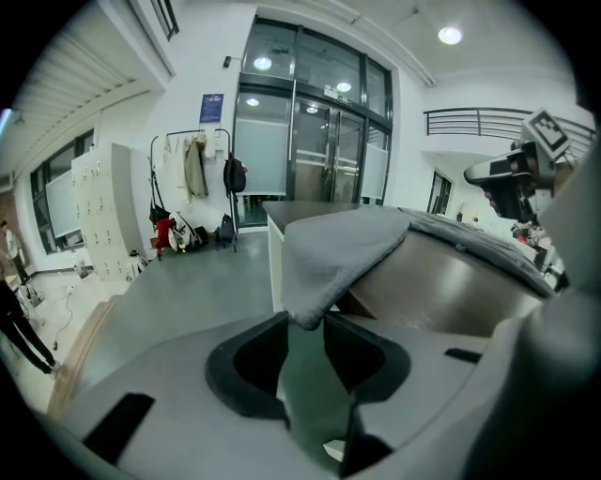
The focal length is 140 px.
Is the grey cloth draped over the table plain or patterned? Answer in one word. Plain
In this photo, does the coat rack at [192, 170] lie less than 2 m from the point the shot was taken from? yes
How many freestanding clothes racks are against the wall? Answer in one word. One
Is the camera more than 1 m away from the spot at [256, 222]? yes
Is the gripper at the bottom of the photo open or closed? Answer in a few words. It is open
